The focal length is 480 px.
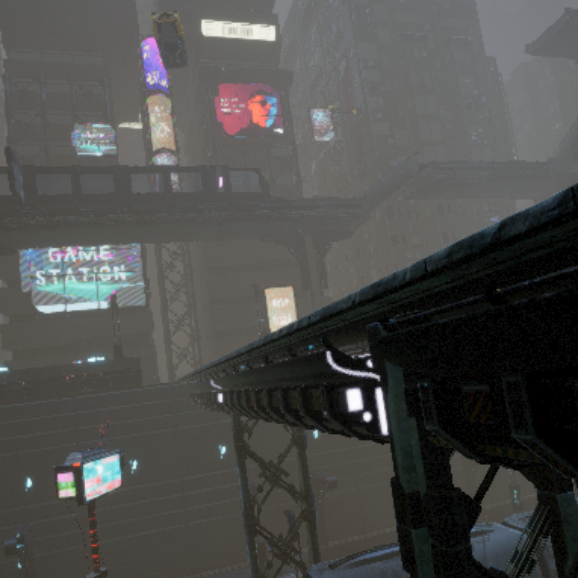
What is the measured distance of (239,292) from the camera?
44877 mm

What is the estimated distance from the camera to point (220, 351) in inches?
1699

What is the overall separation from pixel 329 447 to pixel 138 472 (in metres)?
12.9

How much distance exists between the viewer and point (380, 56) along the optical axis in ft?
178

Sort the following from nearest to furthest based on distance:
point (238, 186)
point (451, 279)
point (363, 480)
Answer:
point (451, 279)
point (363, 480)
point (238, 186)

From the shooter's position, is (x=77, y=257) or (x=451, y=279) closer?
(x=451, y=279)

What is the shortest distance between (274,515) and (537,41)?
5215cm

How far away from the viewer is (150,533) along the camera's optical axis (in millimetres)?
28709

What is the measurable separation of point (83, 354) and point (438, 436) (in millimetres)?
39403

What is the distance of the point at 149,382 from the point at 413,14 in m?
51.9

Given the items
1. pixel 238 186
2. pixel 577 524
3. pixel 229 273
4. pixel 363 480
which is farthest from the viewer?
pixel 238 186

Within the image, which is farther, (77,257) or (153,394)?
(77,257)

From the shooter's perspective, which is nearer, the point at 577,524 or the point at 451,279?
the point at 451,279

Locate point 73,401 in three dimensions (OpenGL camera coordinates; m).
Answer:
(-13.50, -7.11, -29.38)

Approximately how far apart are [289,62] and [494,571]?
78.7 meters

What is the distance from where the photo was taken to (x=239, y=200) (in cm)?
3599

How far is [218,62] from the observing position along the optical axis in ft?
167

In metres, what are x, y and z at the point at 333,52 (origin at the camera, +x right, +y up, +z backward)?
(5.01, 27.03, -58.22)

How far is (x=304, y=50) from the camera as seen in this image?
6659cm

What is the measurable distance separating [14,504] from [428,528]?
2919 centimetres

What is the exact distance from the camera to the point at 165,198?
34254mm

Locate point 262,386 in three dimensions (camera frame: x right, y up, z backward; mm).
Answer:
(-813, -2952, -14238)

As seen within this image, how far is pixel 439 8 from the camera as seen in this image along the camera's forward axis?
60217 mm
